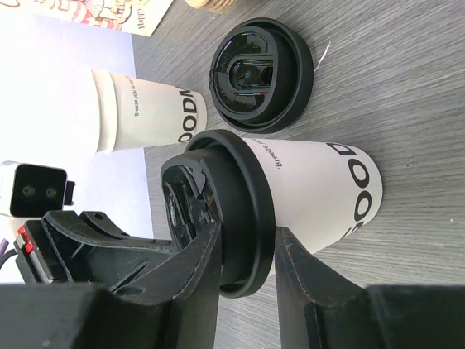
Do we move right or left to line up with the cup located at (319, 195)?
right

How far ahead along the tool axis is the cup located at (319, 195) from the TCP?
about 1.1 inches

